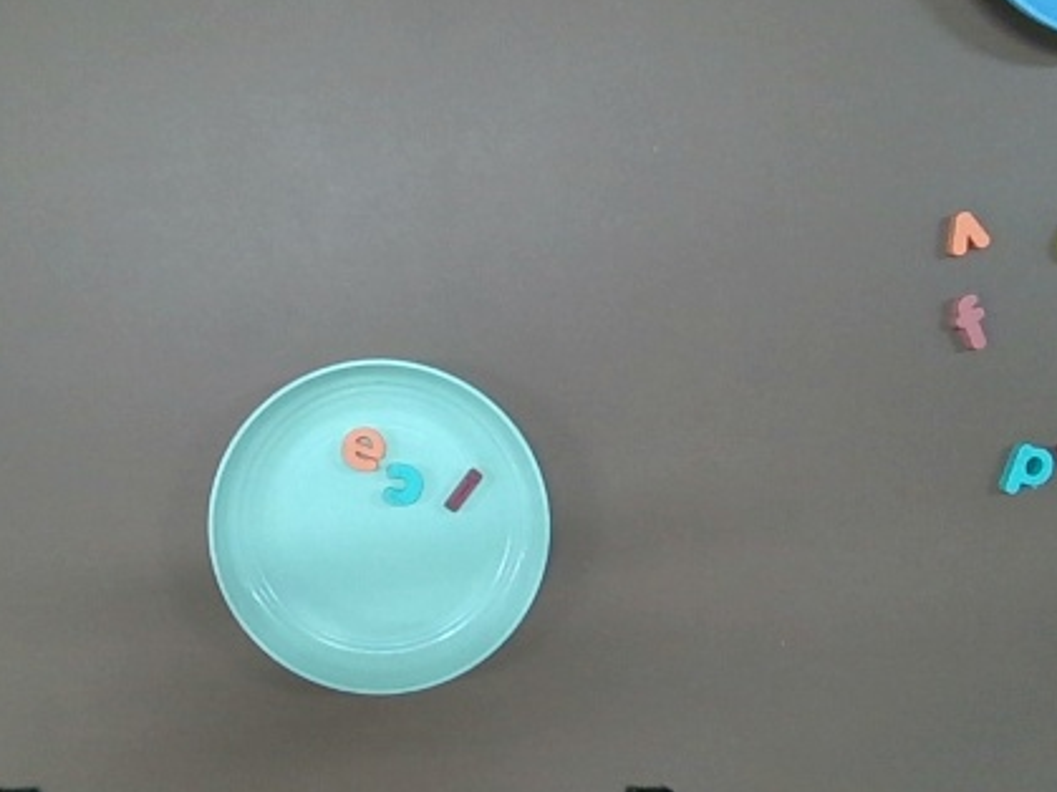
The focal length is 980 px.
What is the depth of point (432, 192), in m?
0.57
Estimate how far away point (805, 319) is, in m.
0.58
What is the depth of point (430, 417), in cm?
57.6
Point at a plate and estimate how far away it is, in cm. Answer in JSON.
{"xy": [372, 586], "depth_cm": 58.7}
